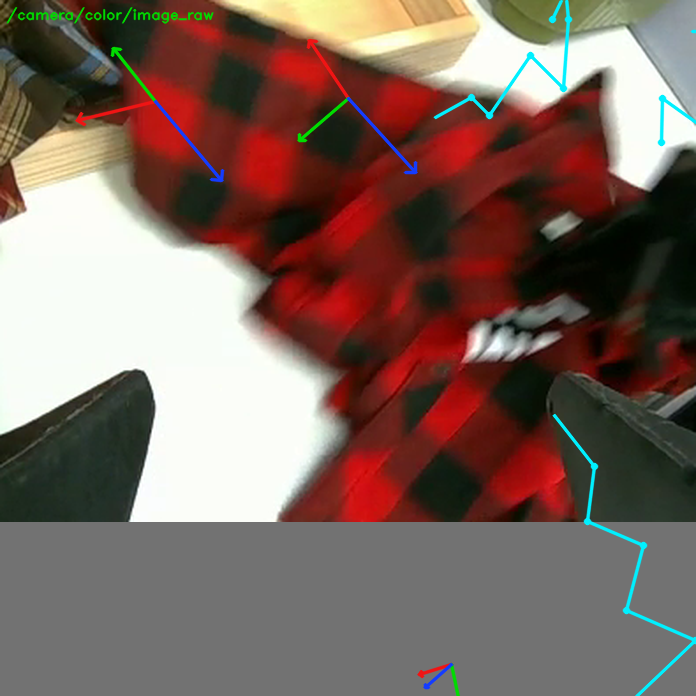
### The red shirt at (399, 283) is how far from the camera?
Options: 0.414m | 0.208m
0.414m

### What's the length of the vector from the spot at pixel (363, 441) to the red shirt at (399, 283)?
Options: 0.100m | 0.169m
0.100m

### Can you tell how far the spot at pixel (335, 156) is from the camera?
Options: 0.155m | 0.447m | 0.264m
0.447m

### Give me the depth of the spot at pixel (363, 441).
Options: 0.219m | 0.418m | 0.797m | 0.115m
0.418m

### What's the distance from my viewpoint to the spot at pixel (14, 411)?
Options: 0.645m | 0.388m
0.388m

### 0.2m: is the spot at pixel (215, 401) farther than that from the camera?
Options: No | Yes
Yes

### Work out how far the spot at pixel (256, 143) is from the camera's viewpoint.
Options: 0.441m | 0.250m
0.441m

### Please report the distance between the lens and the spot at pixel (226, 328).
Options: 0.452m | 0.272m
0.452m

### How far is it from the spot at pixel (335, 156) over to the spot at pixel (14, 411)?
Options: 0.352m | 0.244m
0.244m

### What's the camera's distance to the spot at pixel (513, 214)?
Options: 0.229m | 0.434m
0.434m

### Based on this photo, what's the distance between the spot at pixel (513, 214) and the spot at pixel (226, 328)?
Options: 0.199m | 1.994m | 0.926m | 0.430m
0.199m

